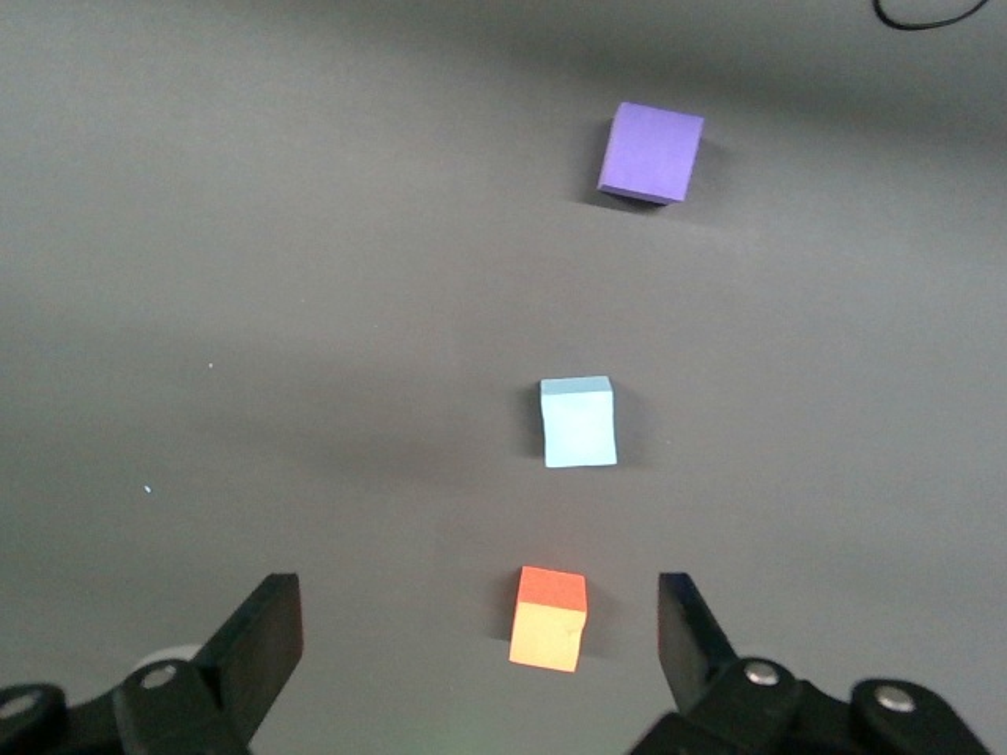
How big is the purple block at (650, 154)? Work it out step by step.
Actual size: about 6.3 cm
Endpoints: (640, 198), (661, 111)
Apparent size = sqrt((661 - 640)^2 + (198 - 111)^2) = 89 px
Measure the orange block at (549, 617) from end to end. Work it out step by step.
Actual size: about 8.6 cm
Endpoints: (542, 668), (557, 571)
Apparent size = sqrt((557 - 542)^2 + (668 - 571)^2) = 98 px
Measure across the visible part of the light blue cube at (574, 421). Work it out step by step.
Actual size: about 5.6 cm
Endpoints: (544, 423), (613, 420)
Apparent size = sqrt((613 - 544)^2 + (423 - 420)^2) = 69 px
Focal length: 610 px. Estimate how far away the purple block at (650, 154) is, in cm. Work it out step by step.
Depth = focal length * actual size / apparent size = 610 * 6.3 / 89 = 43.2 cm
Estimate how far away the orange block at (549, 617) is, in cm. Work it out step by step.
Depth = focal length * actual size / apparent size = 610 * 8.6 / 98 = 53.5 cm
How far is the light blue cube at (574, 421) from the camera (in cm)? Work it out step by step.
Depth = focal length * actual size / apparent size = 610 * 5.6 / 69 = 49.5 cm
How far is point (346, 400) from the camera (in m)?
0.57
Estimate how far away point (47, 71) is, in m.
0.53
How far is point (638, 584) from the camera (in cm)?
58.9
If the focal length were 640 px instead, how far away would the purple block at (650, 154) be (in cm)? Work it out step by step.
Depth = focal length * actual size / apparent size = 640 * 6.3 / 89 = 45.3 cm
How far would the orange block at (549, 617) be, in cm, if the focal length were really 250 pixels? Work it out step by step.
Depth = focal length * actual size / apparent size = 250 * 8.6 / 98 = 21.9 cm
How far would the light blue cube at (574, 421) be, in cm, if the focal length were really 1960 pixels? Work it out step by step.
Depth = focal length * actual size / apparent size = 1960 * 5.6 / 69 = 159.1 cm
